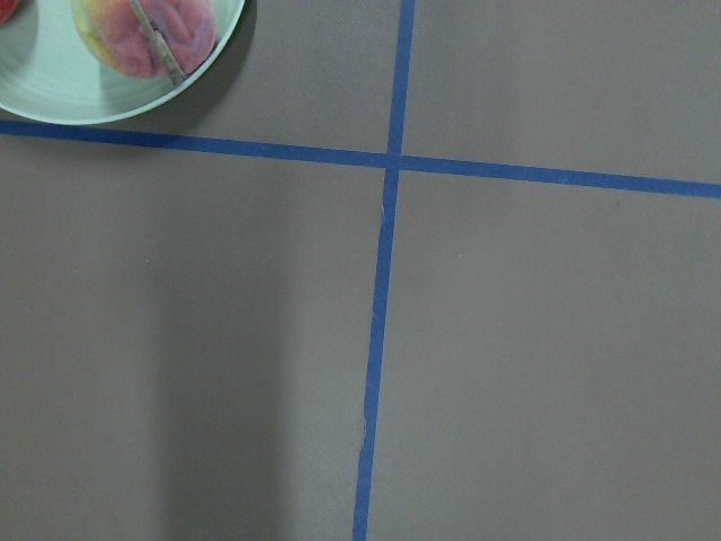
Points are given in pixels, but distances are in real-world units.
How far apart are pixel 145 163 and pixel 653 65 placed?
377mm

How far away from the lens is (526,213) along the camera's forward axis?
0.381 metres

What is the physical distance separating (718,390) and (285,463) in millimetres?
328

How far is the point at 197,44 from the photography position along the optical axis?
0.331 meters

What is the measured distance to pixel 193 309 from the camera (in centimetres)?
37.6

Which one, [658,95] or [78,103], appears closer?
[78,103]

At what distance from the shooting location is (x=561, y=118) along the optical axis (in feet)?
1.246

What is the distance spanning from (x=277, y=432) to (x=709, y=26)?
0.437 m

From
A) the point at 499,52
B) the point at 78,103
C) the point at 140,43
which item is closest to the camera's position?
the point at 140,43

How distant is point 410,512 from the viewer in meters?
0.385

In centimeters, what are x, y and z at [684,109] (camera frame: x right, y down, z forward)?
(23.9, -11.7, 38.2)

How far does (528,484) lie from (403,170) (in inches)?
9.85

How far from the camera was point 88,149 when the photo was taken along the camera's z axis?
0.370 meters

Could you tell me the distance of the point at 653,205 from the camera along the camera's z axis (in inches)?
15.10

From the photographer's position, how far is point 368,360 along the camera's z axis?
381 millimetres

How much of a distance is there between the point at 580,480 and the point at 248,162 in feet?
1.115

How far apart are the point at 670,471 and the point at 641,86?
0.289m

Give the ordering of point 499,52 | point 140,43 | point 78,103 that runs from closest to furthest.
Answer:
point 140,43 < point 78,103 < point 499,52

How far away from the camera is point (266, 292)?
377 mm

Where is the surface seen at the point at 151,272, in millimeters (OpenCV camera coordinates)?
(-150, 3, 374)

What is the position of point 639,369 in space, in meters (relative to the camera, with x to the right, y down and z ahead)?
(0.208, 0.075, 0.387)

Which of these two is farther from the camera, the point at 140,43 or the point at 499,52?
the point at 499,52
